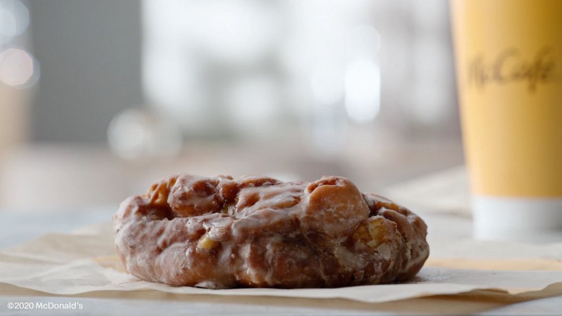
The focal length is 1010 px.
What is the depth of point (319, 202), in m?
0.354
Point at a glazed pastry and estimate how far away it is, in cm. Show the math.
Location: (267, 233)
Edge pixels: (115, 228), (426, 242)
Size in the image = √((426 - 115)² + (242 - 228)²) = 311 px
Actual size ≈ 11.0 cm
Distance from the camera = focal length × actual size / size in the image = 1010 × 11.0 / 311 = 35.7 cm
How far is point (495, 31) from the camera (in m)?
0.476
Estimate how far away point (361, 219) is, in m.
0.360
